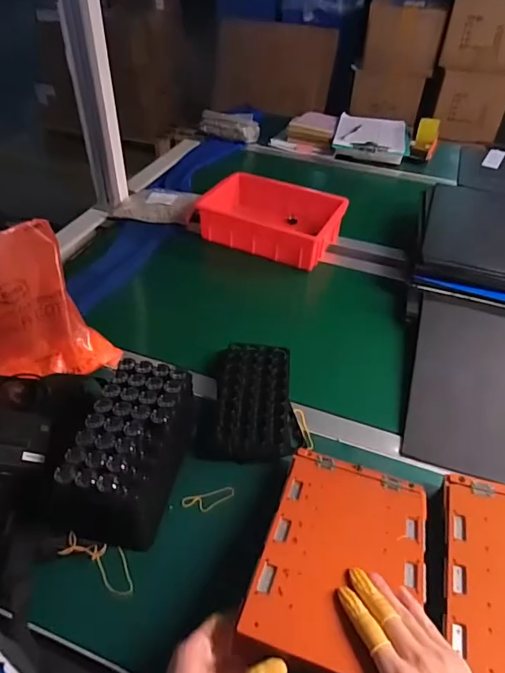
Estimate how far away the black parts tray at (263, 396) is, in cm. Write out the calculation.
Endpoints: (257, 344), (257, 461)
Physical span ≈ 17.7 cm
Span in the image = 461 - 344 = 117 px
Focal length ≈ 460 px
Distance from the camera = focal length × physical span / span in the image = 460 × 17.7 / 117 = 69.6 cm
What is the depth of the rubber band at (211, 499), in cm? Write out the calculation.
Endpoints: (181, 506), (234, 493)
Physical span ≈ 7.2 cm
Span in the image = √((234 - 181)² + (506 - 493)²) = 55 px
Distance from the camera = focal length × physical span / span in the image = 460 × 7.2 / 55 = 60.2 cm
